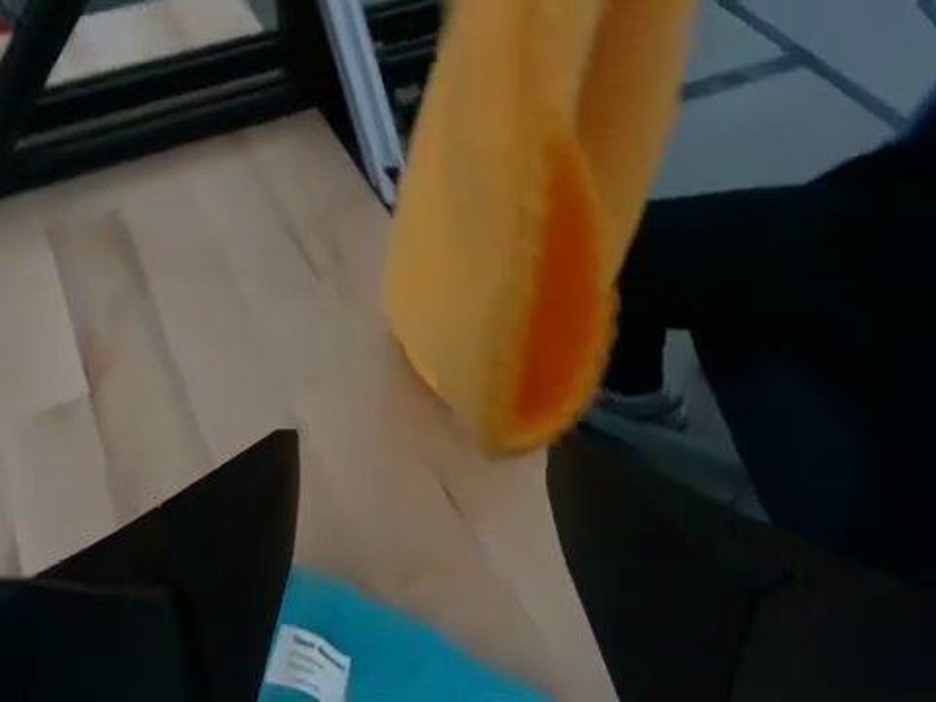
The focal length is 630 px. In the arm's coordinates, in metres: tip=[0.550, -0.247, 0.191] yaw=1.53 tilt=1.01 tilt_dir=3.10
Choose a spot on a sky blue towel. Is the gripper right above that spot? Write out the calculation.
Sky blue towel: pixel (406, 665)
Where the gripper would land: (409, 677)
Gap right in the image: about -0.001 m
Gap up in the image: about 0.005 m
Image right, in the arm's axes = (cos(yaw), sin(yaw)) = (cos(1.53), sin(1.53)) = (0.041, 0.999)
Image up, in the arm's axes = (-sin(yaw), cos(yaw)) = (-0.999, 0.041)
Move = gap right * image right + gap up * image up = -0.001 * (0.041, 0.999) + 0.005 * (-0.999, 0.041) = (-0.005, -0.001) m
Goal = tip + move = (0.550, -0.247) + (-0.005, -0.001) = (0.545, -0.248) m
Length of the move = sqrt((-0.005)^2 + (-0.001)^2) = 0.005 m
Lined up (within 0.02 m)? 0.005 < 0.02, so yes
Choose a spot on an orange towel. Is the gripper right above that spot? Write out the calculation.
Orange towel: pixel (550, 104)
Where the gripper would land: (409, 677)
Gap right in the image: about 0.014 m
Gap up in the image: about 0.027 m
Image right, in the arm's axes = (cos(yaw), sin(yaw)) = (cos(1.53), sin(1.53)) = (0.041, 0.999)
Image up, in the arm's axes = (-sin(yaw), cos(yaw)) = (-0.999, 0.041)
Move = gap right * image right + gap up * image up = 0.014 * (0.041, 0.999) + 0.027 * (-0.999, 0.041) = (-0.026, 0.015) m
Goal = tip + move = (0.550, -0.247) + (-0.026, 0.015) = (0.524, -0.232) m
Length of the move = sqrt((-0.026)^2 + 0.015^2) = 0.030 m
Lined up (within 0.02 m)? 0.030 >= 0.02, so no
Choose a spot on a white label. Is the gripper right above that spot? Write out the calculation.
White label: pixel (307, 669)
Where the gripper would land: (409, 677)
Gap right in the image: about -0.038 m
Gap up in the image: about 0.000 m
Image right, in the arm's axes = (cos(yaw), sin(yaw)) = (cos(1.53), sin(1.53)) = (0.041, 0.999)
Image up, in the arm's axes = (-sin(yaw), cos(yaw)) = (-0.999, 0.041)
Move = gap right * image right + gap up * image up = -0.038 * (0.041, 0.999) + 0.000 * (-0.999, 0.041) = (-0.002, -0.038) m
Goal = tip + move = (0.550, -0.247) + (-0.002, -0.038) = (0.548, -0.285) m
Length of the move = sqrt((-0.002)^2 + (-0.038)^2) = 0.038 m
Lined up (within 0.02 m)? 0.038 >= 0.02, so no
